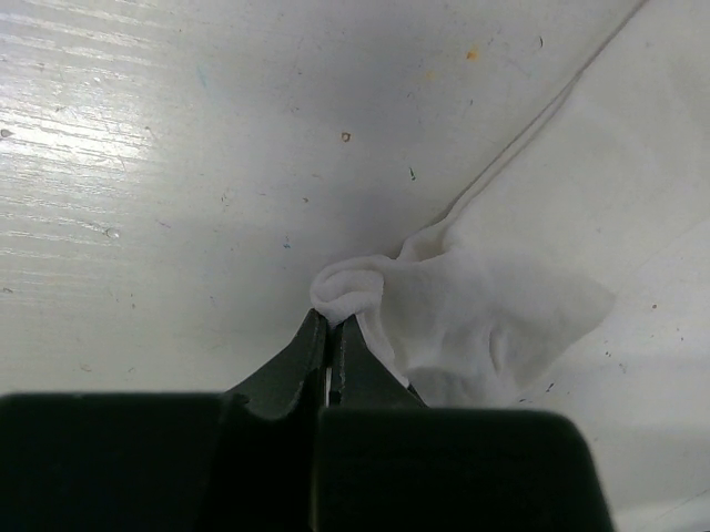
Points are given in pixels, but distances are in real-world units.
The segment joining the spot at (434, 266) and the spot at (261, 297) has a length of 6 cm.
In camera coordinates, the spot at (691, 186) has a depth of 17 cm.
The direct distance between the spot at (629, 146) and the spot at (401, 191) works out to 9 cm.
